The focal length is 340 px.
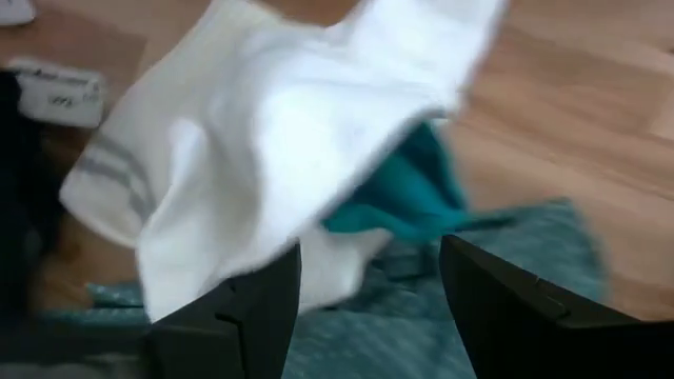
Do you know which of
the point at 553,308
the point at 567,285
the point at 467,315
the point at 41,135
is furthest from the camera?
the point at 41,135

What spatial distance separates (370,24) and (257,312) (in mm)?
160

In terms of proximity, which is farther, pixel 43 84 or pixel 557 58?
pixel 43 84

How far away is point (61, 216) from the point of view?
0.759 feet

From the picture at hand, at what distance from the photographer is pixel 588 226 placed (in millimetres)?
192

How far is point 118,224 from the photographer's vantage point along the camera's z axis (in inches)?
8.98

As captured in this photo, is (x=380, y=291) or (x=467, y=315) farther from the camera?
(x=380, y=291)

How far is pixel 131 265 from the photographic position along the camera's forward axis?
0.227 meters

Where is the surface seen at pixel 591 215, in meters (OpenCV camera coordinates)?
(0.142, 0.014, 0.192)

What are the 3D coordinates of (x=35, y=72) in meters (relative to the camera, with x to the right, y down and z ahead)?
(-0.218, -0.084, 0.239)

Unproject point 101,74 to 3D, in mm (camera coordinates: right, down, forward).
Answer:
(-166, -80, 232)

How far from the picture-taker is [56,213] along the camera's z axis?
22.8 cm

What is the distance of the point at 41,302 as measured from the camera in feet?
0.765

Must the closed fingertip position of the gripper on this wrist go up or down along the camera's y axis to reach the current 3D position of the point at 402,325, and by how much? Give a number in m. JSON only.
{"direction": "down", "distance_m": 0.051}

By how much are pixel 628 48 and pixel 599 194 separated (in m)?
0.083

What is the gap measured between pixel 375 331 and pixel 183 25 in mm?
225

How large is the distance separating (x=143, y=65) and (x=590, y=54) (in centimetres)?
27.8

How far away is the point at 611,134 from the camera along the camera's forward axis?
191 millimetres

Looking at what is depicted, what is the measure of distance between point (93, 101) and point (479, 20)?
0.833ft

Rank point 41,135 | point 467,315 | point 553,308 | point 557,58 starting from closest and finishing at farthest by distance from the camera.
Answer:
point 553,308 → point 467,315 → point 557,58 → point 41,135

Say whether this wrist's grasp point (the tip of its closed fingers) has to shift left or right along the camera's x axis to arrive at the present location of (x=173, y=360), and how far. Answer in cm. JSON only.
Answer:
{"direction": "left", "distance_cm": 3.0}

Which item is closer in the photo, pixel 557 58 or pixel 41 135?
pixel 557 58

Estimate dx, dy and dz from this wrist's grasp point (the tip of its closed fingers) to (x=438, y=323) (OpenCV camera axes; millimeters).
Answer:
(38, 48, 61)

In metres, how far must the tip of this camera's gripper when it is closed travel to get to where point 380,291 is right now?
0.091

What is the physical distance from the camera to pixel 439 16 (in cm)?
18.5

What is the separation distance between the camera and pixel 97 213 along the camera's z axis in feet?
0.757

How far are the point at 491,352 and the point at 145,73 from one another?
253 mm
